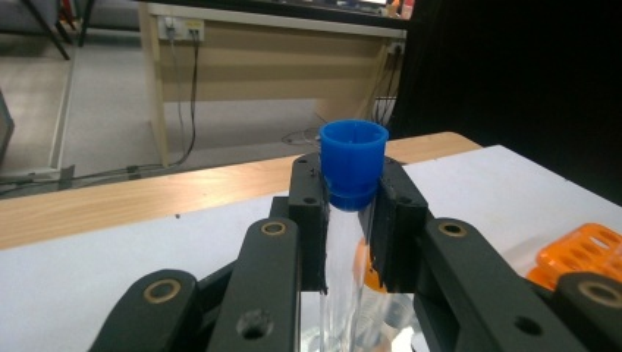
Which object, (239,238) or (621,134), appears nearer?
(239,238)

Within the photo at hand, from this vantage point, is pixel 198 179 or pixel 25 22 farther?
pixel 25 22

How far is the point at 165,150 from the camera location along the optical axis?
5.142 feet

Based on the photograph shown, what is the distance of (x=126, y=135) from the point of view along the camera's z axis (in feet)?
5.852

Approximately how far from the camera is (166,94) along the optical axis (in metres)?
1.413

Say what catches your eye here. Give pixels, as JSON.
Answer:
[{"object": "blue cap", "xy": [355, 157]}]

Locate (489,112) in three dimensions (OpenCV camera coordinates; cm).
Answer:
(71.8, -25.7, 127.5)

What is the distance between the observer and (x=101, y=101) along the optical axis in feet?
6.942

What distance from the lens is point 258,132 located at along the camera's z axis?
204.3 centimetres

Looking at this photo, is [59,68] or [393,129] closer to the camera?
[393,129]

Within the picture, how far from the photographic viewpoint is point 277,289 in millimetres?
55

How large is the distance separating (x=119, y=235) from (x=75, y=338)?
96mm

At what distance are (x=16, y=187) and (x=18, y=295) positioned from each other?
1.455m

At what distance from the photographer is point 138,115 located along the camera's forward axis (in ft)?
6.619

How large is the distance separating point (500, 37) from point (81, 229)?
1.405 meters

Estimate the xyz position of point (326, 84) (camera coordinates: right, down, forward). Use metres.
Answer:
(0.087, -0.514, 1.785)

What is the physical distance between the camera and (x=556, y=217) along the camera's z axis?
1.405 feet

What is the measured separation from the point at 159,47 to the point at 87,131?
82.3 centimetres
